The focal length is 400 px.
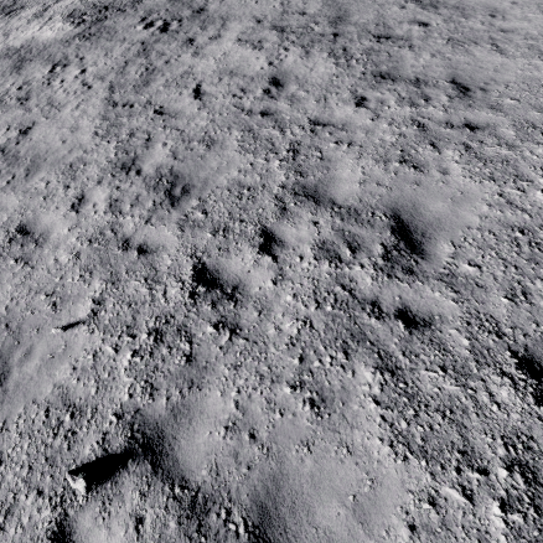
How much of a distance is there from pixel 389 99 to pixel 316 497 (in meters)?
7.14

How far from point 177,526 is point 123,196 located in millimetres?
5639

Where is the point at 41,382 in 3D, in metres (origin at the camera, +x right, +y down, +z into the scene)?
(-2.80, 1.36, 5.04)

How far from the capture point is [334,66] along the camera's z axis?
9267 millimetres

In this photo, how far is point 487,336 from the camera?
4.08m

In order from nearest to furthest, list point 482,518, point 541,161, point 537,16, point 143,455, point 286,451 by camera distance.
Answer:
1. point 482,518
2. point 286,451
3. point 143,455
4. point 541,161
5. point 537,16

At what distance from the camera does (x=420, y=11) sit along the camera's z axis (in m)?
10.4

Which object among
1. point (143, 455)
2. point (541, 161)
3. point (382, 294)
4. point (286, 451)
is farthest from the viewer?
point (541, 161)

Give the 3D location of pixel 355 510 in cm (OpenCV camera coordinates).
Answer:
(72, 203, 334)

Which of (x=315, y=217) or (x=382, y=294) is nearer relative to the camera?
(x=382, y=294)

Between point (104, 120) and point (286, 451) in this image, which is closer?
point (286, 451)

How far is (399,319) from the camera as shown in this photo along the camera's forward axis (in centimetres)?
446

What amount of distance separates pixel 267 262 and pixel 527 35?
26.5ft

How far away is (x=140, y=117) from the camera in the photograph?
379 inches

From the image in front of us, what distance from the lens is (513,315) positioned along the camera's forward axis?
416 cm

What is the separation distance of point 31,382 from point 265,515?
3.40 m

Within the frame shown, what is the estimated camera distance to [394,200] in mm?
5777

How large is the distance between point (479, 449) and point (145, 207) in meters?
6.05

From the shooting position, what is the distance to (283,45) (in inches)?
426

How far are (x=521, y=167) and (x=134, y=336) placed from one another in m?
5.94

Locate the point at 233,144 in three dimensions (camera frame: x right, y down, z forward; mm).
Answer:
(-719, -2501, 7854)

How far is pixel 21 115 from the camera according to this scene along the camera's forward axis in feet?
37.4
